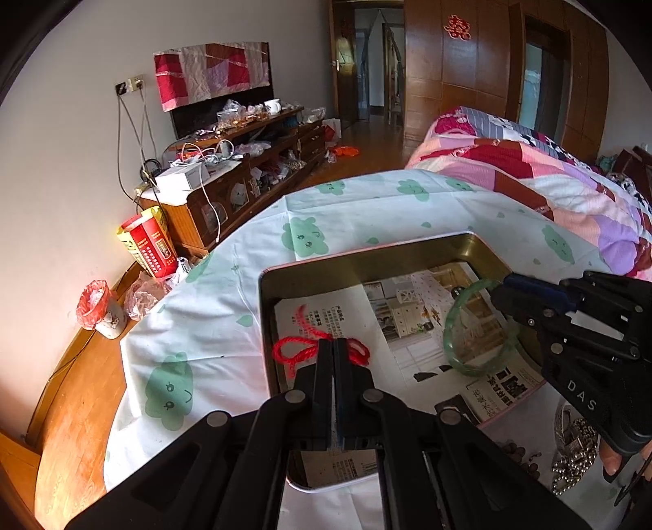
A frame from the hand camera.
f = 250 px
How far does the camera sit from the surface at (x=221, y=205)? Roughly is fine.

1073 mm

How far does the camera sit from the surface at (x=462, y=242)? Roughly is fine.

211 mm

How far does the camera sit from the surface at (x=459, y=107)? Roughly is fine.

1335 mm

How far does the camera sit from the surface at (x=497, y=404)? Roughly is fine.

131 mm

